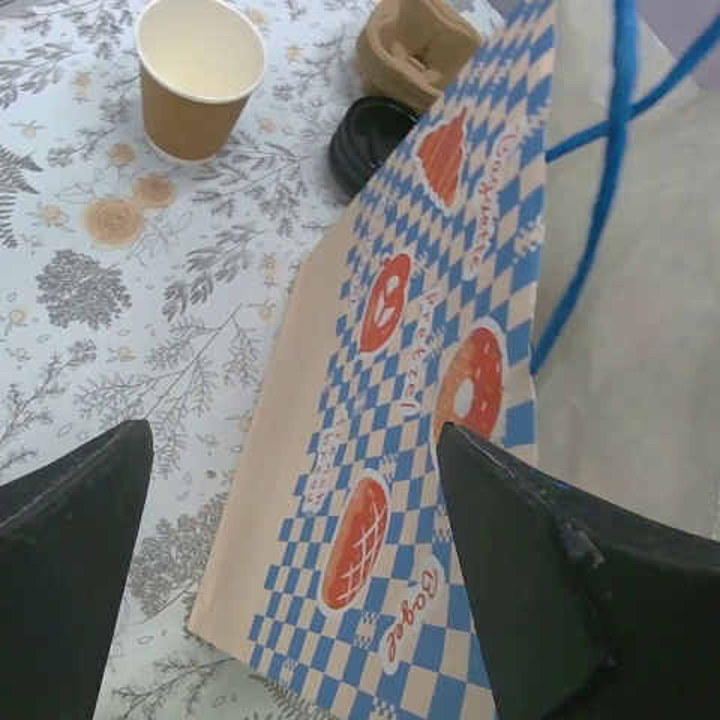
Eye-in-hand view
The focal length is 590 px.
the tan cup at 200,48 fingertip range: 37 centimeters
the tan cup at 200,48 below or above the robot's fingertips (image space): above
